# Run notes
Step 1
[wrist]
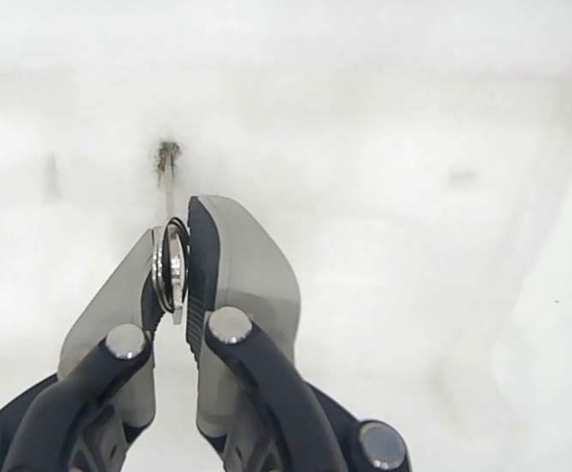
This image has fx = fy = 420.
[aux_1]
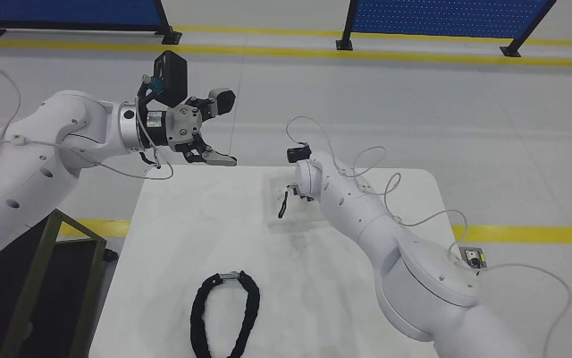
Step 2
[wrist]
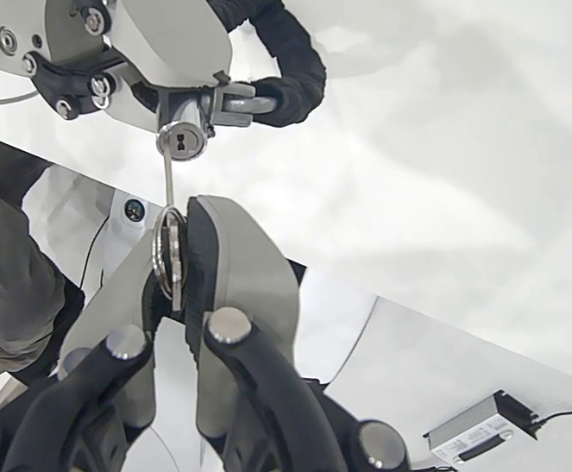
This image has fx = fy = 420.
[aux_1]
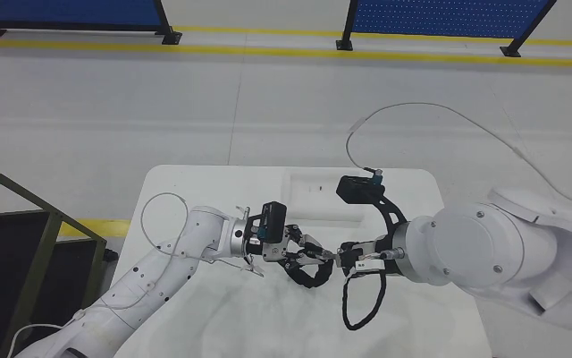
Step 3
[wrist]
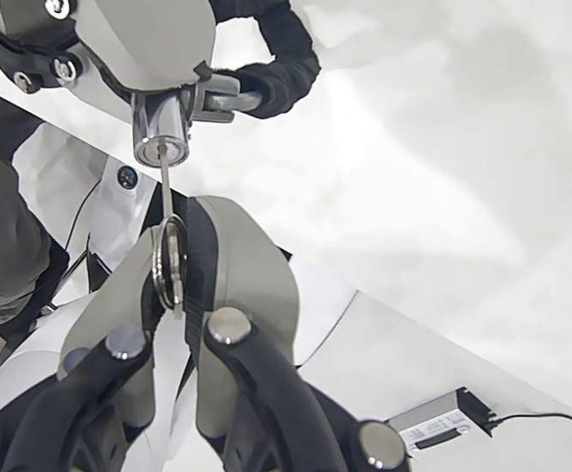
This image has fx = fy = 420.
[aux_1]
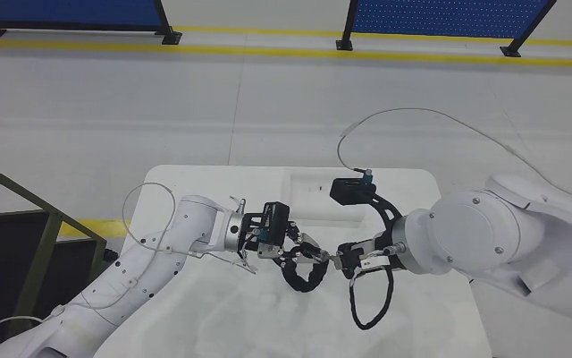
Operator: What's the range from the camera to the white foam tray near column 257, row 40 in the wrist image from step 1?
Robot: 12.5 centimeters.
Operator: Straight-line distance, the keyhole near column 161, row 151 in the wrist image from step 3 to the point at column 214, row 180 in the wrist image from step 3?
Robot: 33.9 centimeters.
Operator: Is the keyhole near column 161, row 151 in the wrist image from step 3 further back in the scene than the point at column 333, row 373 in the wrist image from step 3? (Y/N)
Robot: N.
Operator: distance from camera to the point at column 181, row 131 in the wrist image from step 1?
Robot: 13.2 centimeters.
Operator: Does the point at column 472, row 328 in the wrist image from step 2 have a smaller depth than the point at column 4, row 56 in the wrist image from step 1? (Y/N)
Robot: N.
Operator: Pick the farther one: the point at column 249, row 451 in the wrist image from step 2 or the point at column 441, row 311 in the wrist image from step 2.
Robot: The point at column 441, row 311 in the wrist image from step 2.
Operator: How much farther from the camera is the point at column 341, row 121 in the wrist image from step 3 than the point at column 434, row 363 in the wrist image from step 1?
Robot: 20.0 centimeters.
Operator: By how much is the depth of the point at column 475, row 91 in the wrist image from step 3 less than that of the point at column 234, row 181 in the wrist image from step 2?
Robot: 8.7 centimeters.
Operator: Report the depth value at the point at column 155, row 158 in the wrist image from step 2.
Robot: 46.0 centimeters.
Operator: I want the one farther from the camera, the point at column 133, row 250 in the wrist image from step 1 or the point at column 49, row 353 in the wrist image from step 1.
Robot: The point at column 49, row 353 in the wrist image from step 1.
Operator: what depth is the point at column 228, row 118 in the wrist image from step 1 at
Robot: 13.3 centimeters.
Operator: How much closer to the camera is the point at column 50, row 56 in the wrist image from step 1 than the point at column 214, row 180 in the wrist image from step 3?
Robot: 34.1 centimeters.
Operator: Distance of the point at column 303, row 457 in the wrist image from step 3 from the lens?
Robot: 6.7 centimeters.
